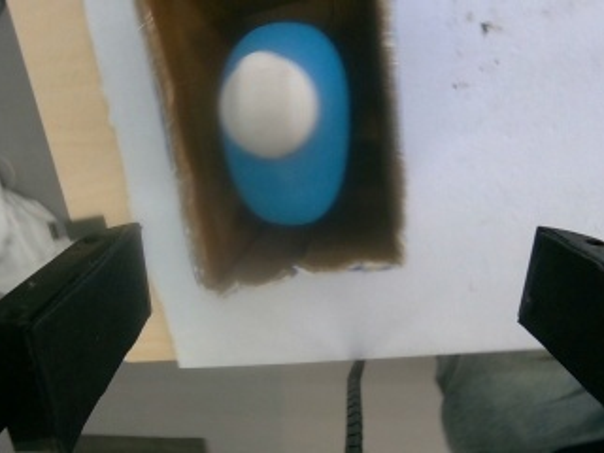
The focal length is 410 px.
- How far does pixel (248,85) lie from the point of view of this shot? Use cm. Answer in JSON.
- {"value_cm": 13.0}
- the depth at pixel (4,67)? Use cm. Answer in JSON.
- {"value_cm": 102.9}
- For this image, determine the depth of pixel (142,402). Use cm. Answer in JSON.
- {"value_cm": 122.7}
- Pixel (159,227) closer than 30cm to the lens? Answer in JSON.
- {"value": false}
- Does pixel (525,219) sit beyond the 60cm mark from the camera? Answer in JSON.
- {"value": false}
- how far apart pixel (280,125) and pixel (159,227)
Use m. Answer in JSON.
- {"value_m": 0.263}
